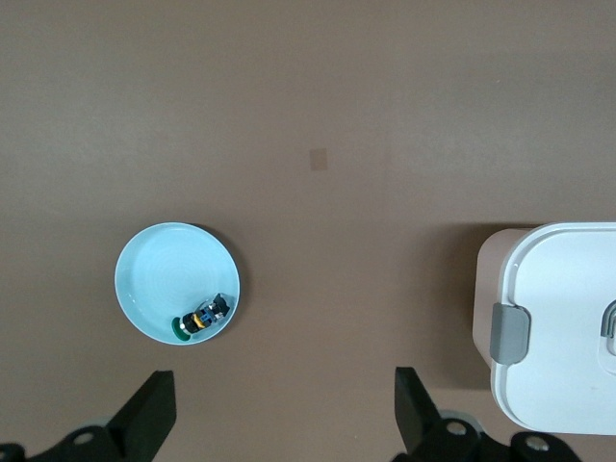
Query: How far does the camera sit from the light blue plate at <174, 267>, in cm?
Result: It's about 55.6 cm away.
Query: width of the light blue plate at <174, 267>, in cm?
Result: My estimate is 18.4 cm.
